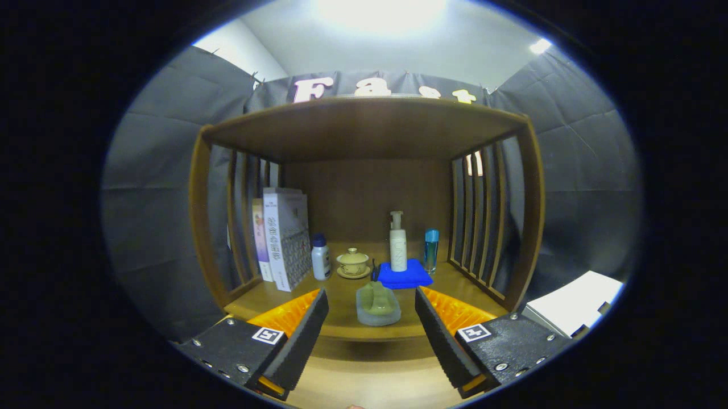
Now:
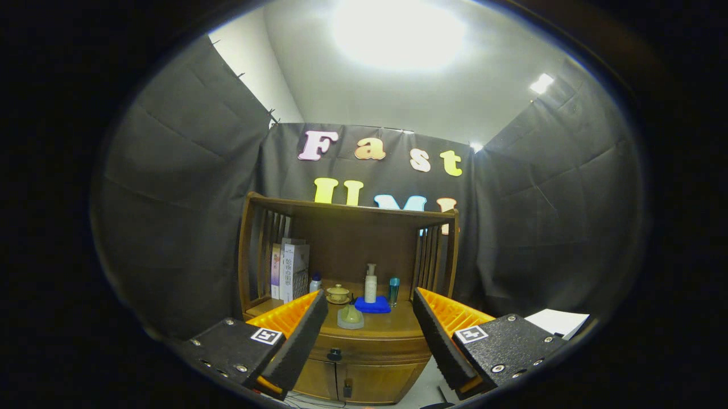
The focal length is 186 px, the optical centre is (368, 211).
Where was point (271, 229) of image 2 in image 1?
[248, 180]
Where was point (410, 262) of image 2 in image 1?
[447, 208]
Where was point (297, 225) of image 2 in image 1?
[288, 172]
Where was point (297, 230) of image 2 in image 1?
[289, 179]
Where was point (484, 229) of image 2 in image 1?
[515, 173]
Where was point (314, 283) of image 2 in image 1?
[317, 250]
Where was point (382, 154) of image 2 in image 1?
[387, 92]
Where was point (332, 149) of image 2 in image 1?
[327, 94]
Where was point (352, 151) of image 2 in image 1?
[351, 93]
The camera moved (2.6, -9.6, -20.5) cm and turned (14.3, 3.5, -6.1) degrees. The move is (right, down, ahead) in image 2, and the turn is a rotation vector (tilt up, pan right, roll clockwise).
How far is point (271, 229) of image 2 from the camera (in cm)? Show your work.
Match in image 1: (248, 180)
Lens distortion: too large to triangulate
Estimated depth: about 55.0 cm
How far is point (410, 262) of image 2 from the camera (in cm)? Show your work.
Match in image 1: (447, 208)
Lens distortion: too large to triangulate
Estimated depth: about 74.0 cm
